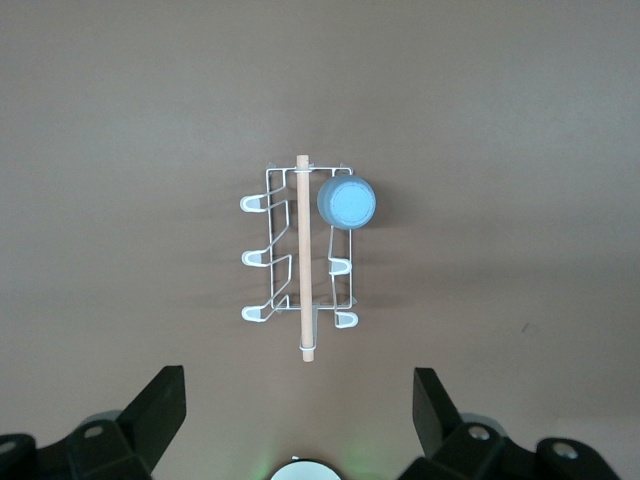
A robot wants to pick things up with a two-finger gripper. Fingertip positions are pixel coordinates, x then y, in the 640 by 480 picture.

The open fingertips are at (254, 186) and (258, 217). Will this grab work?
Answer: Yes

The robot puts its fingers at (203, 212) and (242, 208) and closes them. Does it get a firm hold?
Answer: No

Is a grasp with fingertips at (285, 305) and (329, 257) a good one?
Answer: Yes

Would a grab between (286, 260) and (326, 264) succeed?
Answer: Yes

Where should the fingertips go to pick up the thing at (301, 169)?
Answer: [[293, 257], [319, 257]]

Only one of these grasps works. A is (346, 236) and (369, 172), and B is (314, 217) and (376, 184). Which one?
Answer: A

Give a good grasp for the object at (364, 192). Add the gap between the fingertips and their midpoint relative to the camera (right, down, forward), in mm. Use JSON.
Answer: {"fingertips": [[344, 169], [354, 232]], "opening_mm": 81, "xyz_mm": [33, -54, 488]}

